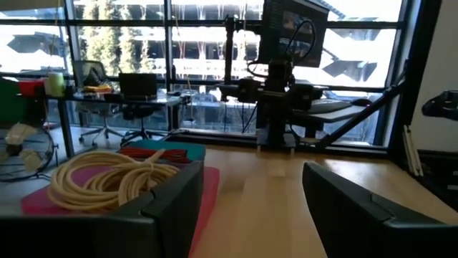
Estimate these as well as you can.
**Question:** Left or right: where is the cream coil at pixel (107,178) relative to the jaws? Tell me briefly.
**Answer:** Should be left.

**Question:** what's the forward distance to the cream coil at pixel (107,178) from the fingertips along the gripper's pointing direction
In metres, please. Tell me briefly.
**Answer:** About 0.254 m, forward only.

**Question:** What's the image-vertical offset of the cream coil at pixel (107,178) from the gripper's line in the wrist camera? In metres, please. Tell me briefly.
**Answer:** Should be 0.160 m down.

